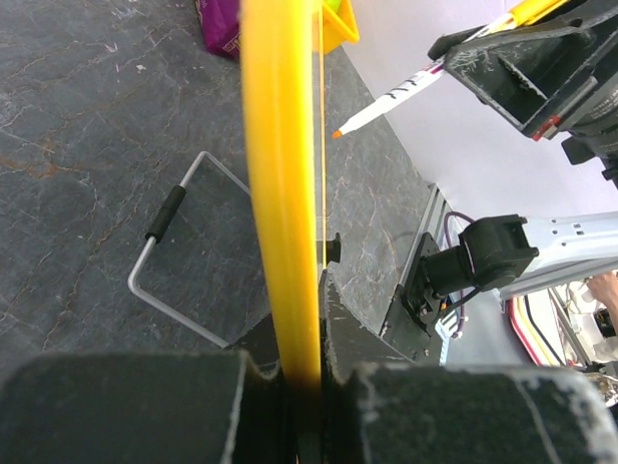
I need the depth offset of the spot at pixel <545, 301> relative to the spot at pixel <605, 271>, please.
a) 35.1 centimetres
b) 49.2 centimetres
a
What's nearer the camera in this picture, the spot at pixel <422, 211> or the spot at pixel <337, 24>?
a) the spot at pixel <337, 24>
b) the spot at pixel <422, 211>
a
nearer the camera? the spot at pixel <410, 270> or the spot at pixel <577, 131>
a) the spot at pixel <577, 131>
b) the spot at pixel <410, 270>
a
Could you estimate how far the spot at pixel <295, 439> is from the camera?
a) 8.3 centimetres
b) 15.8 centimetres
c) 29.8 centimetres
a
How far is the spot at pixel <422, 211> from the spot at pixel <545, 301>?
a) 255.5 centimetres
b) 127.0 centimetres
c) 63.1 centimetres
c
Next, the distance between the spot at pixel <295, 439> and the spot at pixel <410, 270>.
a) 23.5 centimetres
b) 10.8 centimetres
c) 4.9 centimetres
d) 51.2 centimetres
d
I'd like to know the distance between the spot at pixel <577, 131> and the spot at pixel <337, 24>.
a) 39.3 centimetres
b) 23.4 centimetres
a
